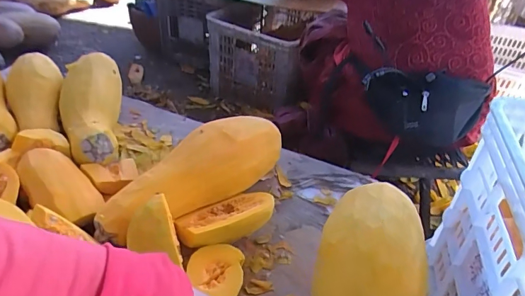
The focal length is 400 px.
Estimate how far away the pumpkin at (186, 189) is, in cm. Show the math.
Edges: (94, 218), (279, 132)
True span ~ 32.5 cm
Apparent span = sqrt((279 - 94)**2 + (218 - 132)**2) = 204 px
Depth = focal length * true span / apparent span = 400 * 32.5 / 204 = 63.7 cm
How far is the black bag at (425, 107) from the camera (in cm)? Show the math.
Edges: (361, 82), (480, 111)
True span ~ 25.6 cm
Apparent span = sqrt((480 - 361)**2 + (111 - 82)**2) = 122 px
Depth = focal length * true span / apparent span = 400 * 25.6 / 122 = 83.9 cm
